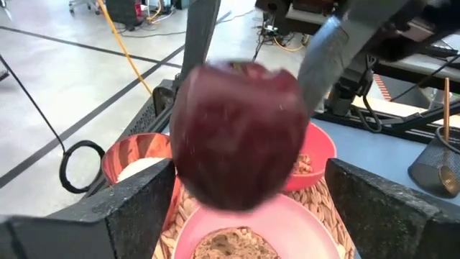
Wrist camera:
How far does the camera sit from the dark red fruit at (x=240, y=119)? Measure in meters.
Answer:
approximately 0.090 meters
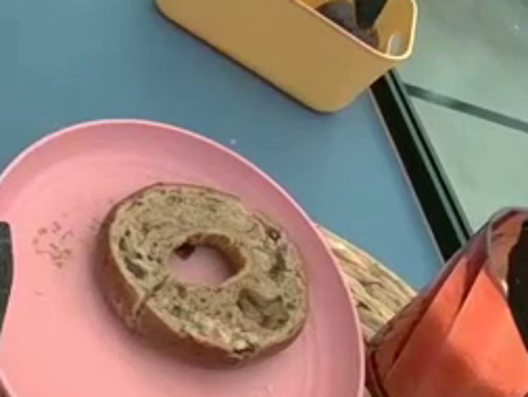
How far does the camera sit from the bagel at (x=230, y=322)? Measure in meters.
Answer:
approximately 0.307 meters
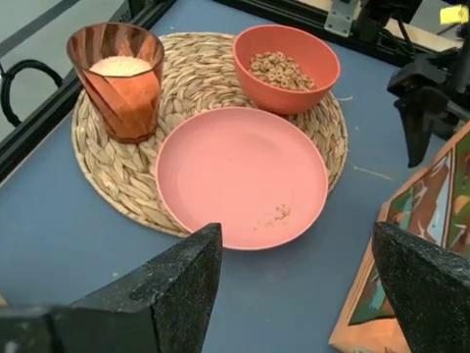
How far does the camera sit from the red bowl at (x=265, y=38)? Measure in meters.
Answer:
approximately 0.470 meters
